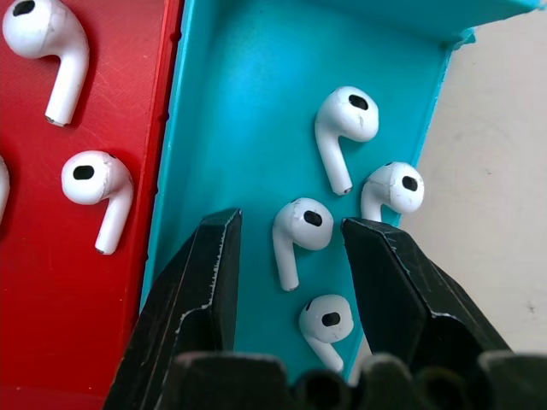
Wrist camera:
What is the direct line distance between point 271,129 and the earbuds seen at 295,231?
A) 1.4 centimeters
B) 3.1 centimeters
B)
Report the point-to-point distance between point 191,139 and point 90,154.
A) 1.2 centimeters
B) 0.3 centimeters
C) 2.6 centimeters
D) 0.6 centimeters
C)
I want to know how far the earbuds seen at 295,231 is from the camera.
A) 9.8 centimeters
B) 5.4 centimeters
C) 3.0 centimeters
A)
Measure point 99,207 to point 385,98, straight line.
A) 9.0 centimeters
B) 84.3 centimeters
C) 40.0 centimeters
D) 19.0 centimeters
A)
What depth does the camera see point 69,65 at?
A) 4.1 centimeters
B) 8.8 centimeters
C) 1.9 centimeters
B)
